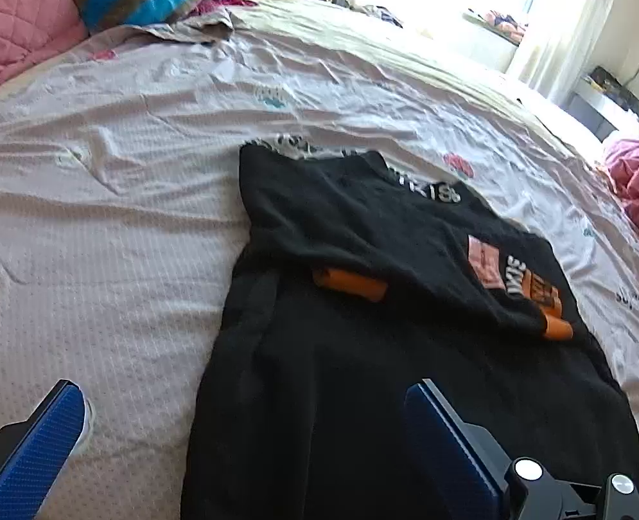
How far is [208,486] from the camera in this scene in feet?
0.509

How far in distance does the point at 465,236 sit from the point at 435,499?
0.892 ft

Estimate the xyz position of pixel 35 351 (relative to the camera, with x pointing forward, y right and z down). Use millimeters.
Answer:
(172, -154, 50)

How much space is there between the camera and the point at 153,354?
0.202 m

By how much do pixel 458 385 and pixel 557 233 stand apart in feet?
1.429

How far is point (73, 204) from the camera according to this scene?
25.4 centimetres

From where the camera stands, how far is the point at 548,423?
10.17 inches

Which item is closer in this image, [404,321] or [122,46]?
[404,321]

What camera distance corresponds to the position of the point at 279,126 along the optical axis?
448mm

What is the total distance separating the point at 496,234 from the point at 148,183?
0.377 m

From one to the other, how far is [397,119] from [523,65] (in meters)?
2.689

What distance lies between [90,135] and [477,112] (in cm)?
79.3

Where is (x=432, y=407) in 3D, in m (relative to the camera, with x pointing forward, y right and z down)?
(0.096, 0.031, 0.038)

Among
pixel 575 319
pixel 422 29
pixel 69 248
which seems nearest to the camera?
pixel 69 248

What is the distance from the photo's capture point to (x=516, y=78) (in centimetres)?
255.6

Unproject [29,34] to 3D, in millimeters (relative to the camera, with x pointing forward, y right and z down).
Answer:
(423, -431, -372)

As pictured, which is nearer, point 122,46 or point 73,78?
point 73,78

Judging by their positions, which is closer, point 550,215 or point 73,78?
point 73,78

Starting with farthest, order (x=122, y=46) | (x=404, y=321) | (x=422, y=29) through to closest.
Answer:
(x=422, y=29), (x=122, y=46), (x=404, y=321)

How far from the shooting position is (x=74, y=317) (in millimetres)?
195

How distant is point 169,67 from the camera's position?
0.498 m

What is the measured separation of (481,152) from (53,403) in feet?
2.357

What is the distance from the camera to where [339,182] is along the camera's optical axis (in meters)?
0.374
